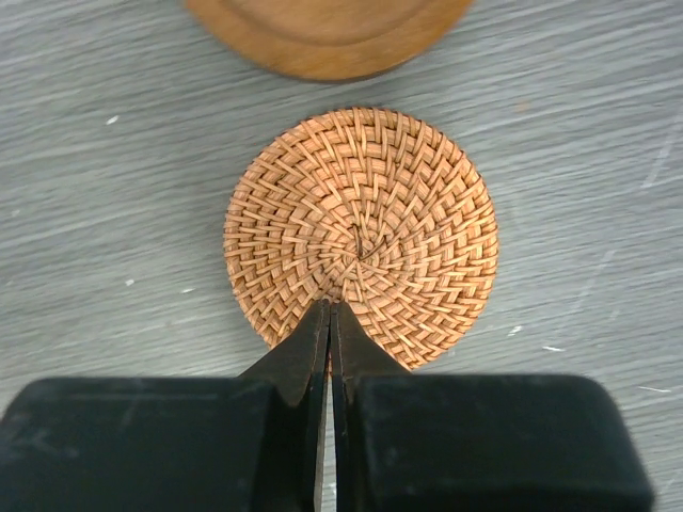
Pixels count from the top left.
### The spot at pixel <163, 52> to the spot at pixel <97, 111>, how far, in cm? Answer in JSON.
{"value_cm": 3.0}

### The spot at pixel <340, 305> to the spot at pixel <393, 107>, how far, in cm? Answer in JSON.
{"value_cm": 6.9}

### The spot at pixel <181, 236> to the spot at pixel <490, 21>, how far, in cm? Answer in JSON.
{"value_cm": 12.7}

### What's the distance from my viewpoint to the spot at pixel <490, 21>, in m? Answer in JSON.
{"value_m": 0.134}

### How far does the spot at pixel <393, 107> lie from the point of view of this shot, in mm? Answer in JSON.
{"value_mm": 140}

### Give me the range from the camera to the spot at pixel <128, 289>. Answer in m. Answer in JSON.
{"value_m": 0.155}

